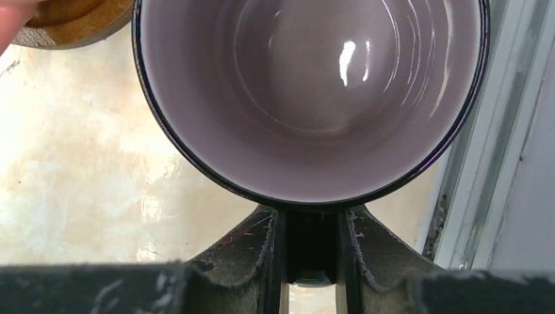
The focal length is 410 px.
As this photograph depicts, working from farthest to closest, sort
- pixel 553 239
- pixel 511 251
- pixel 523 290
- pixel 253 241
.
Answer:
1. pixel 511 251
2. pixel 553 239
3. pixel 253 241
4. pixel 523 290

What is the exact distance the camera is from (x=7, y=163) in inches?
8.54

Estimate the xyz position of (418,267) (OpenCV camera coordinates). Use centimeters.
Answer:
(2.7, 2.1, 7.5)

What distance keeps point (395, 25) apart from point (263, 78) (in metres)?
0.048

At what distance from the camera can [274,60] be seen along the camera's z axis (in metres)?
0.138

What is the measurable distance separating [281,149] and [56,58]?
0.140m

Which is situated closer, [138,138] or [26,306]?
[26,306]

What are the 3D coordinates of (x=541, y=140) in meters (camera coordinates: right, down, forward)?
(0.138, -0.008, 0.197)

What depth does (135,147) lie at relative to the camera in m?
0.212

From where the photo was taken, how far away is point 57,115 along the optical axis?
21.2 cm

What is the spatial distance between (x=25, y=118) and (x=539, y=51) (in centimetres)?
26.0

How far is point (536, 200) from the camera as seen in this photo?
0.648ft

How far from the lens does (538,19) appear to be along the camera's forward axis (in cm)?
18.9

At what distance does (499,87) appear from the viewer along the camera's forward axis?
19.6cm

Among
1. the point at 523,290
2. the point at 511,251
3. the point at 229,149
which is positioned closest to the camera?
the point at 523,290

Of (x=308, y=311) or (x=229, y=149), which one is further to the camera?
(x=308, y=311)

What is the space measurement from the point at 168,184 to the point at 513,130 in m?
0.180

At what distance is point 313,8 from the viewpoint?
0.132 m

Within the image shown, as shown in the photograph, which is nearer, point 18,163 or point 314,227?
point 314,227

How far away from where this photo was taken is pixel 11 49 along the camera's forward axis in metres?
0.208

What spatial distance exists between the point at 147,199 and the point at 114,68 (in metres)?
0.067

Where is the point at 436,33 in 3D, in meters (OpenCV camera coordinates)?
(0.046, -0.035, 0.110)

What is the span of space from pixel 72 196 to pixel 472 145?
8.08 inches
